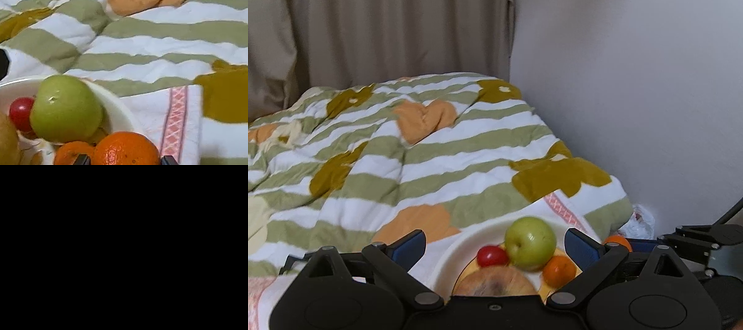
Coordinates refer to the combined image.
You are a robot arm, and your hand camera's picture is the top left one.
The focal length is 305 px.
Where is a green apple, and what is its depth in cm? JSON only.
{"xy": [65, 113], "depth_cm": 21.5}
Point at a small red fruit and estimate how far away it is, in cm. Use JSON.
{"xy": [20, 111], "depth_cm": 24.9}
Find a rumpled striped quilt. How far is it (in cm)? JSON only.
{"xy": [160, 36], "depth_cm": 67.1}
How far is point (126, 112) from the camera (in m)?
0.231
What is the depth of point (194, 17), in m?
0.694
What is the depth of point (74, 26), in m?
0.670
